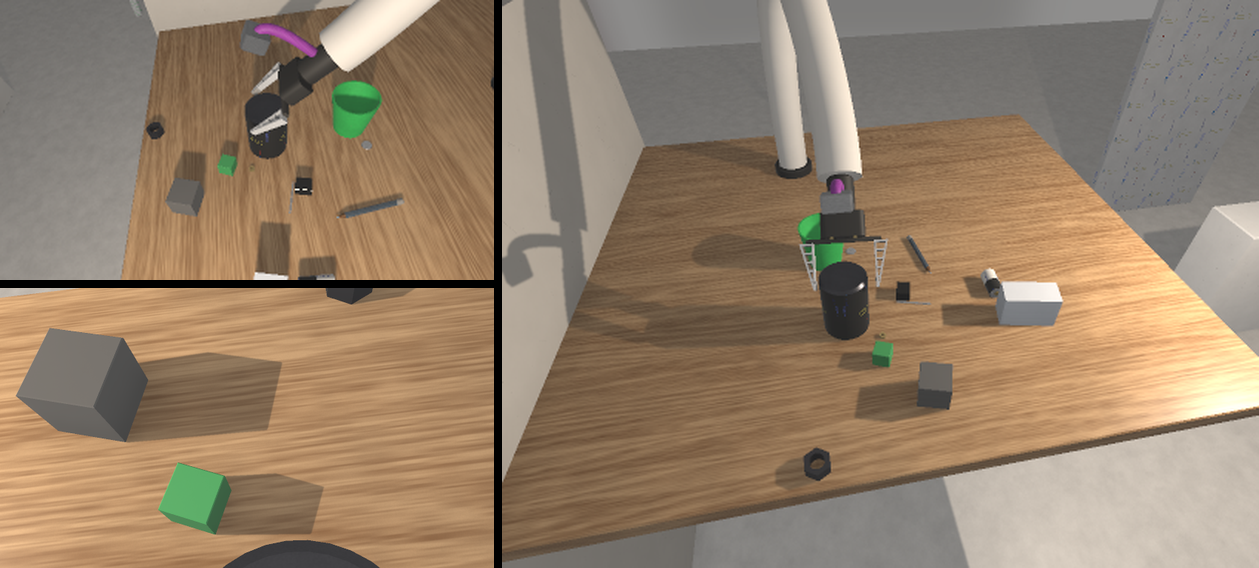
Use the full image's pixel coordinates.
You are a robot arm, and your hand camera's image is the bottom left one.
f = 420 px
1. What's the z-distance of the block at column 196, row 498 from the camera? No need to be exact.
21 centimeters
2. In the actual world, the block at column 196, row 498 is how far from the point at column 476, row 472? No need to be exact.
16 centimeters
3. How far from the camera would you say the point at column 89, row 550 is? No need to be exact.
24 centimeters
